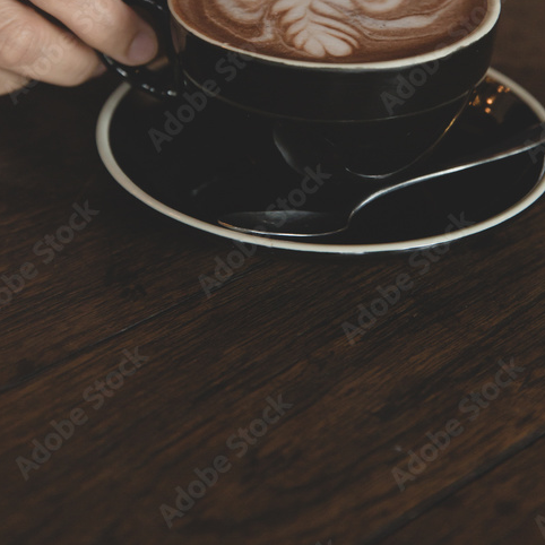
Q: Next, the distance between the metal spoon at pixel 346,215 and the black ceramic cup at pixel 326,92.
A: 4.4 cm.
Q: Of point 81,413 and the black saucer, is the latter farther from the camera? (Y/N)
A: Y.
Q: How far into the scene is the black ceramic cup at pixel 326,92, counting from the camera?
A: 42.9 cm.
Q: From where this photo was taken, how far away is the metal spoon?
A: 44.4 cm.
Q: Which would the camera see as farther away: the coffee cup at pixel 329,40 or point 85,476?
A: The coffee cup at pixel 329,40.
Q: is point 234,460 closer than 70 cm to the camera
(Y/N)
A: Y.
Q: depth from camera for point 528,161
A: 47.9 cm.
